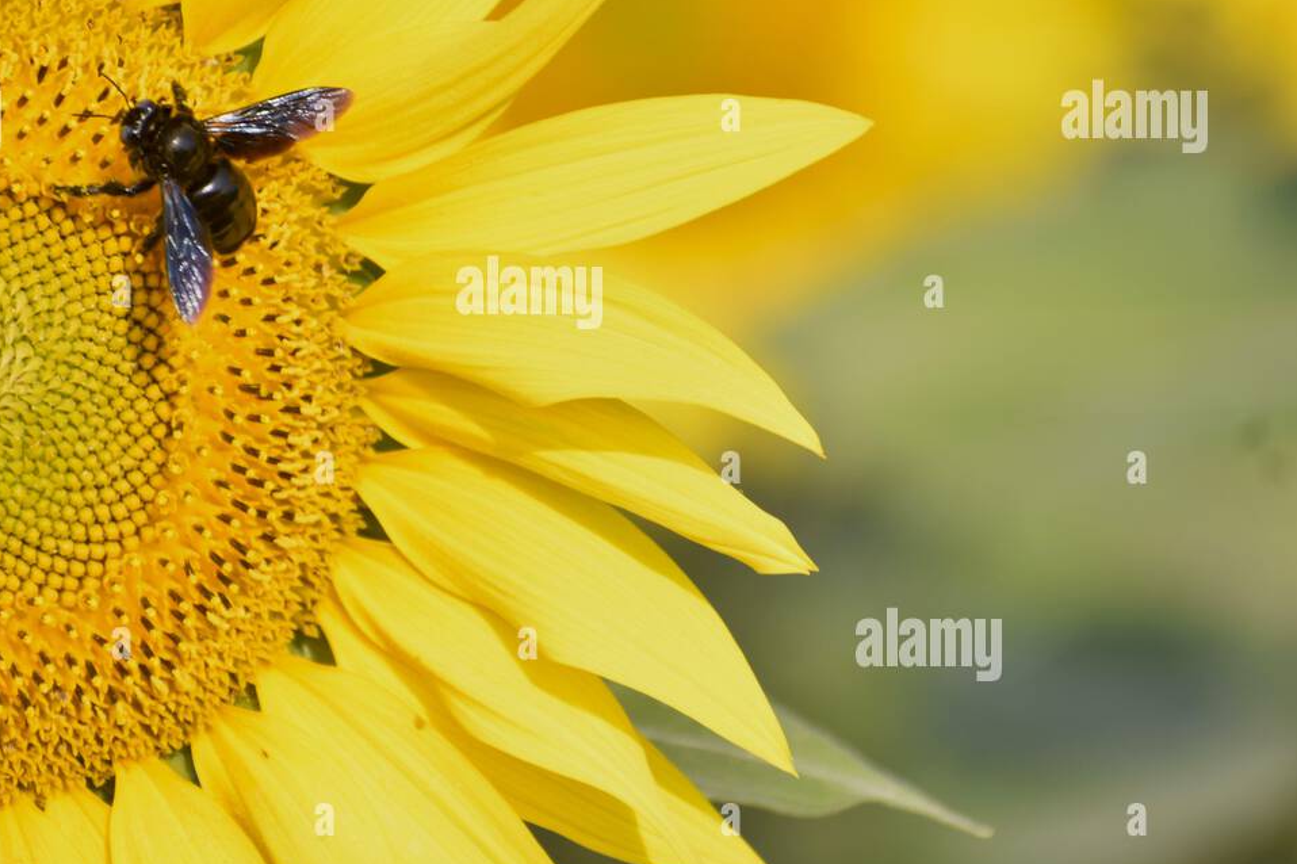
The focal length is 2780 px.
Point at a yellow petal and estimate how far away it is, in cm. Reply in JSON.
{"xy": [595, 175], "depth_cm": 33.2}
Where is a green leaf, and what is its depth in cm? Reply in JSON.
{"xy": [777, 788], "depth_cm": 34.9}
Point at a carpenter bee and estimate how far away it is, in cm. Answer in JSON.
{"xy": [206, 172], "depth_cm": 31.3}
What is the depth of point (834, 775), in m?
0.35
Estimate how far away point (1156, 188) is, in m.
0.42
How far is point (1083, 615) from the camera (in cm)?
41.5
